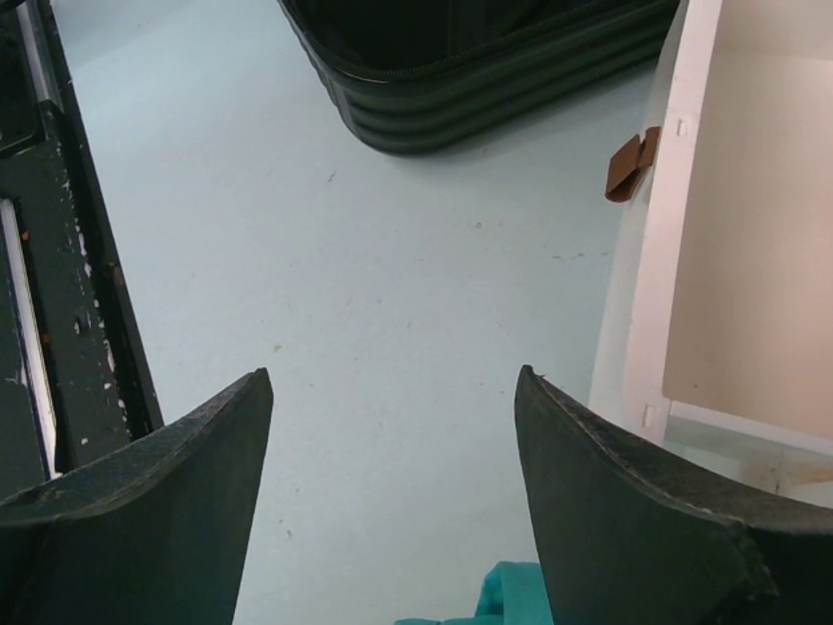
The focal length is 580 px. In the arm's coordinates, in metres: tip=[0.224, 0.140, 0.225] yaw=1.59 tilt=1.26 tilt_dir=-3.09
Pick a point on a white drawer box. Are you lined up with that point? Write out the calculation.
White drawer box: pixel (780, 347)
Where the gripper would land if lowered vertically: (434, 472)
Gap right in the image ≈ 0.160 m
Gap up in the image ≈ 0.040 m
Image right, in the arm's axes = (cos(yaw), sin(yaw)) = (cos(1.59), sin(1.59)) = (-0.019, 1.000)
Image up, in the arm's axes = (-sin(yaw), cos(yaw)) = (-1.000, -0.019)
Move = gap right × image right + gap up × image up = 0.160 × (-0.019, 1.000) + 0.040 × (-1.000, -0.019) = (-0.043, 0.159) m
New position = tip + move = (0.224, 0.140) + (-0.043, 0.159) = (0.181, 0.299) m
Length of the move = √((-0.043)² + 0.159²) = 0.165 m
Lined up (within 0.02 m)? 0.165 ≥ 0.02, so no
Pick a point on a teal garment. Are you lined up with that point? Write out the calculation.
Teal garment: pixel (507, 580)
Where the gripper would land if lowered vertically: (434, 472)
Gap right in the image ≈ 0.030 m
Gap up in the image ≈ -0.050 m
Image right, in the arm's axes = (cos(yaw), sin(yaw)) = (cos(1.59), sin(1.59)) = (-0.019, 1.000)
Image up, in the arm's axes = (-sin(yaw), cos(yaw)) = (-1.000, -0.019)
Move = gap right × image right + gap up × image up = 0.030 × (-0.019, 1.000) + (-0.050) × (-1.000, -0.019) = (0.049, 0.031) m
New position = tip + move = (0.224, 0.140) + (0.049, 0.031) = (0.273, 0.171) m
Length of the move = √(0.049² + 0.031²) = 0.058 m
Lined up (within 0.02 m)? 0.058 ≥ 0.02, so no
